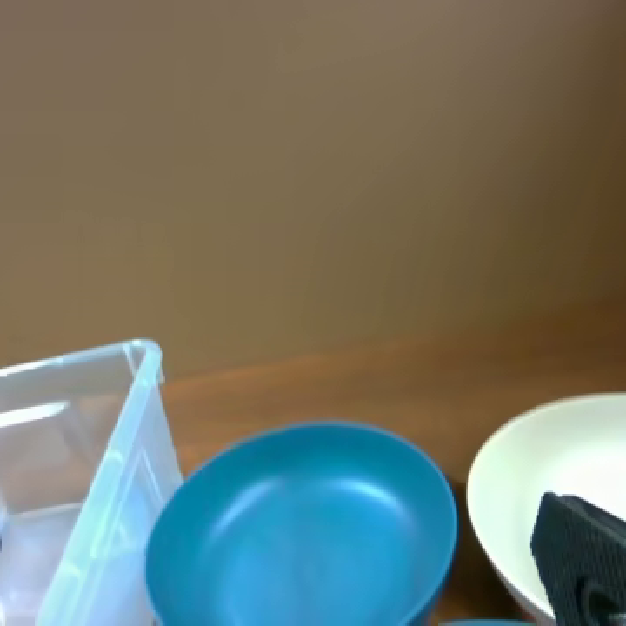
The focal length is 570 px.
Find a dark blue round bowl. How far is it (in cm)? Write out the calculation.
Location: (306, 531)
Edge pixels: (157, 524), (456, 524)
Apparent size = 456 - 157 = 299 px
Actual size ≈ 19.6 cm
Distance = focal length * actual size / apparent size = 570 * 19.6 / 299 = 37.4 cm
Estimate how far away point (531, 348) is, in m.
0.56
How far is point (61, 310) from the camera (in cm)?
64.0
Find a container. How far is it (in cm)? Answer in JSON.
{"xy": [47, 428], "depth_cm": 47.1}
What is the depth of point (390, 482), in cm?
40.9
